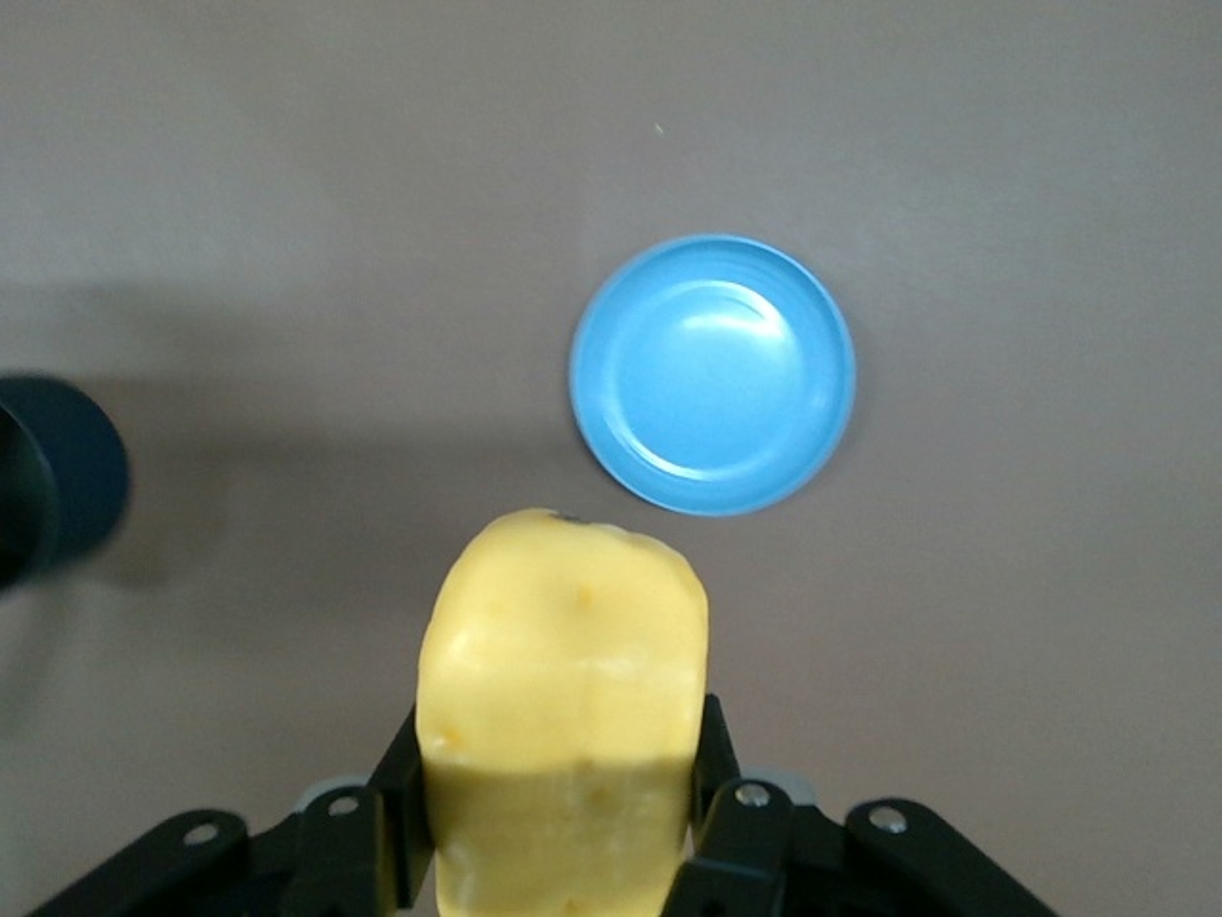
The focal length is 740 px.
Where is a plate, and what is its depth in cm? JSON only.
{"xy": [711, 363], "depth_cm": 53.8}
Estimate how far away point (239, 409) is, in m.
0.580
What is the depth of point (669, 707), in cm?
12.9
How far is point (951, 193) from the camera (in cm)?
51.2
